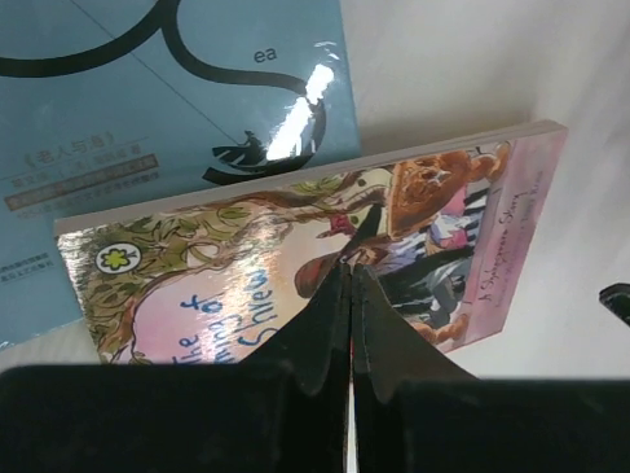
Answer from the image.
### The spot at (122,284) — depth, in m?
0.168

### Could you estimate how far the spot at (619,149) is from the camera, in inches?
10.2

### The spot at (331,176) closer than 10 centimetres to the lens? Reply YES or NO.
NO.

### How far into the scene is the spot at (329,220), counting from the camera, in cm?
18.6

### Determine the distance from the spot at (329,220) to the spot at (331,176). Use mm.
19

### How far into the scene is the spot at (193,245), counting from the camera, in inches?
6.7

